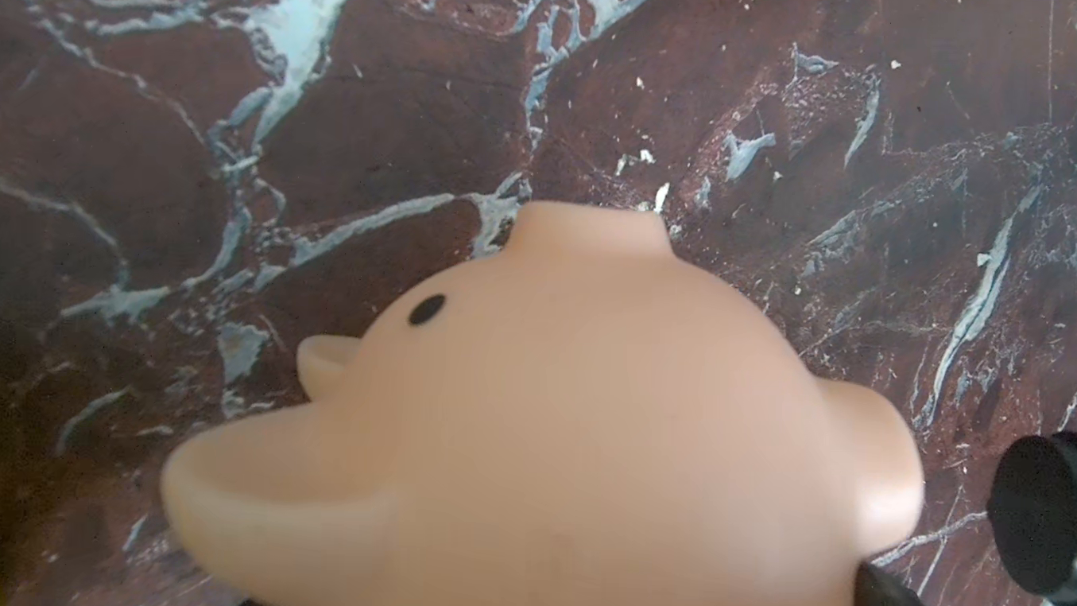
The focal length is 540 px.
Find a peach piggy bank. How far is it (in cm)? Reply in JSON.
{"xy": [567, 503], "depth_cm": 6.8}
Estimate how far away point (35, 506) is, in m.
0.118
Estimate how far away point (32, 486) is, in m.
0.118
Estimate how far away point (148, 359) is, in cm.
12.4
